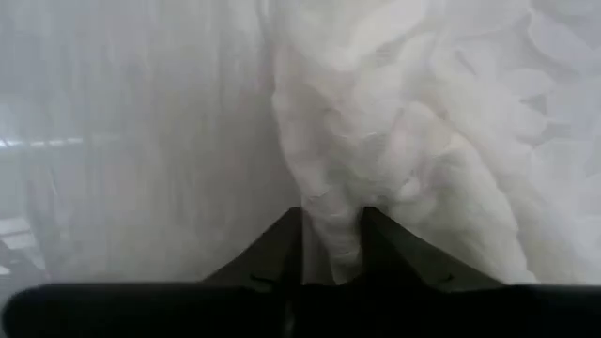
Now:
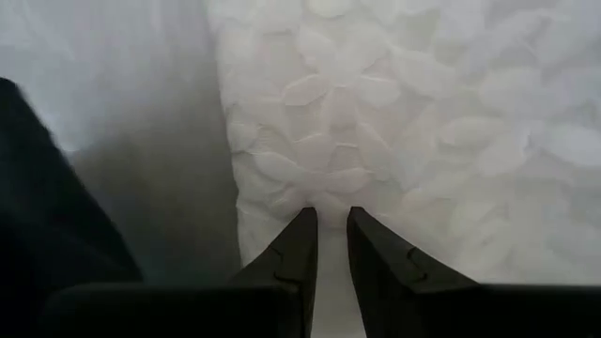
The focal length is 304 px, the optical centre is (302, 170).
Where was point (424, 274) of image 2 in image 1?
on the gripper
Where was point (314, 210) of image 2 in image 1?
on the gripper
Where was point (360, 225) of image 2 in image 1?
on the gripper
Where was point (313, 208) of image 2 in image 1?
on the gripper
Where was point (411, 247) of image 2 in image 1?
on the gripper
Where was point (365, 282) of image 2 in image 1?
on the gripper
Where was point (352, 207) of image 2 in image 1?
on the gripper
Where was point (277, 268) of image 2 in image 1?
on the gripper
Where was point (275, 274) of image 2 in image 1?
on the gripper
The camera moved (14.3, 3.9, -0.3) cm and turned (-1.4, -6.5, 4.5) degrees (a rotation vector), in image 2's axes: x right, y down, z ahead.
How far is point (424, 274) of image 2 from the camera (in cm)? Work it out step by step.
In image 1: it moves with the camera, so can't triangulate
Depth by eye ≈ 6.1 cm
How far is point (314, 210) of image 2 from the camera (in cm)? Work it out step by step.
In image 1: it moves with the camera, so can't triangulate
Depth by eye ≈ 10.0 cm
